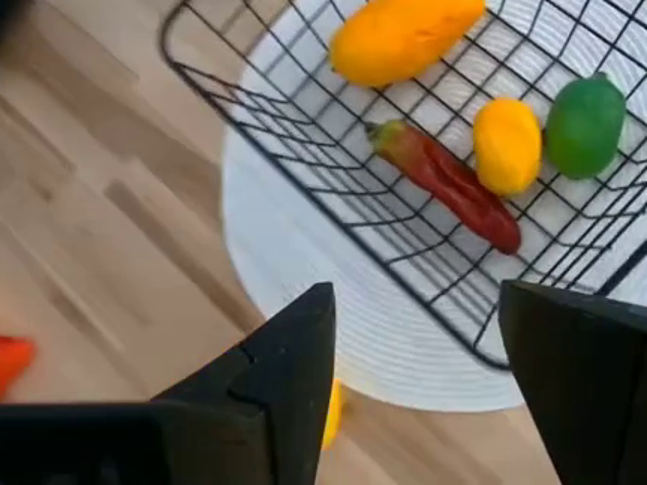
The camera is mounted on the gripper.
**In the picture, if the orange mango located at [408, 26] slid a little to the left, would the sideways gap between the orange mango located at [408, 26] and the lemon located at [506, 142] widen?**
Yes.

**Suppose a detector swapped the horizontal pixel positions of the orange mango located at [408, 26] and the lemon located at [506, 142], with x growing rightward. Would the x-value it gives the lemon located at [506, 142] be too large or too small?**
Too small.

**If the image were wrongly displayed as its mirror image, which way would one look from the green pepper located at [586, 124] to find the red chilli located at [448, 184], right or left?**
Right.

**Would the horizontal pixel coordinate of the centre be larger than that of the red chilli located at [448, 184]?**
No.

